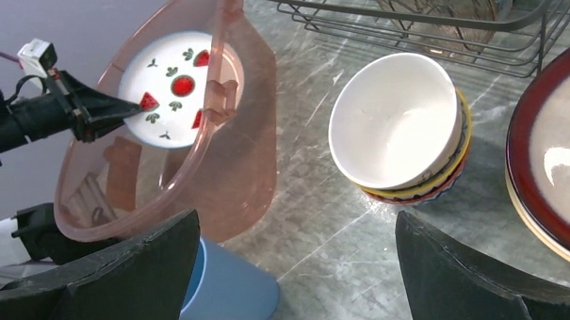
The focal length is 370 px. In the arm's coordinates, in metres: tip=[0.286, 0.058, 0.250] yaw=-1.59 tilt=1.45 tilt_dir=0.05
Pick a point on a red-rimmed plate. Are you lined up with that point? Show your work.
Red-rimmed plate: pixel (556, 129)
Where the gripper would land if it went straight down: (454, 318)
Offset right in the picture ≈ 0.120 m
Offset up in the picture ≈ 0.133 m
Picture right, in the arm's axes = (cos(yaw), sin(yaw)) = (cos(-1.59), sin(-1.59)) = (-0.019, -1.000)
Picture up, in the arm's axes = (-sin(yaw), cos(yaw)) = (1.000, -0.019)
Move = offset right × picture right + offset up × picture up = 0.120 × (-0.019, -1.000) + 0.133 × (1.000, -0.019) = (0.131, -0.123) m
New position = tip + move = (0.286, 0.058) + (0.131, -0.123) = (0.417, -0.065) m
Distance to move = √(0.131² + (-0.123)²) = 0.180 m
Lined up (within 0.02 m)? 0.180 ≥ 0.02, so no
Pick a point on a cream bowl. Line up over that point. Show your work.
Cream bowl: pixel (394, 124)
Where the gripper would land if it went straight down: (454, 318)
Offset right in the picture ≈ -0.004 m
Offset up in the picture ≈ 0.165 m
Picture right, in the arm's axes = (cos(yaw), sin(yaw)) = (cos(-1.59), sin(-1.59)) = (-0.019, -1.000)
Picture up, in the arm's axes = (-sin(yaw), cos(yaw)) = (1.000, -0.019)
Move = offset right × picture right + offset up × picture up = -0.004 × (-0.019, -1.000) + 0.165 × (1.000, -0.019) = (0.165, 0.001) m
New position = tip + move = (0.286, 0.058) + (0.165, 0.001) = (0.451, 0.059) m
Distance to move = √(0.165² + 0.001²) = 0.165 m
Lined up before moving (within 0.02 m)? 0.165 ≥ 0.02, so no
